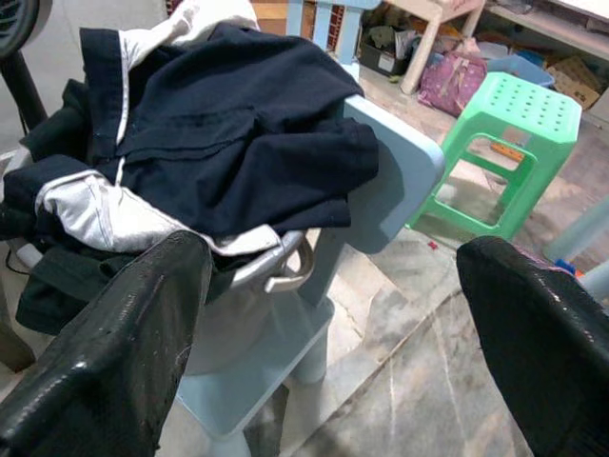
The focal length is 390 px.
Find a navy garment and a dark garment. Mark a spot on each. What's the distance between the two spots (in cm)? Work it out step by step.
Navy garment: at (235, 145), depth ≈ 36.3 cm
Dark garment: at (67, 280), depth ≈ 28.3 cm
Gap in the image plane ≈ 16.0 cm
Depth gap = 36.3 − 28.3 = 8.0 cm
Straight-line distance = √(gap in the image plane² + depth gap²) = √(16.0² + 8.0²) = 17.9 cm
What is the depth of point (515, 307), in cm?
7.8
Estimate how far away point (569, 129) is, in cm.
90.2
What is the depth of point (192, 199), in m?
0.34
